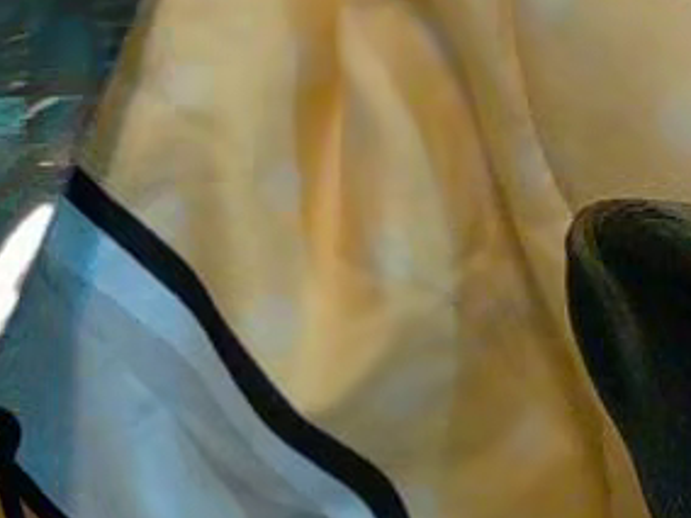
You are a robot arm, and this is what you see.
- What's the camera depth reading for the spot at pixel 470,249?
- I'd estimate 0.178 metres.
- What's the camera depth reading for the spot at pixel 361,117?
- I'd estimate 0.183 metres.
- What's the camera depth reading for the spot at pixel 293,3?
- I'd estimate 0.189 metres.
- What's the camera depth reading for the spot at pixel 300,59?
- I'd estimate 0.188 metres.
- What's the camera depth reading for the spot at pixel 144,130?
- I'd estimate 0.184 metres.
- What's the camera depth reading for the spot at pixel 616,329?
- I'd estimate 0.101 metres.
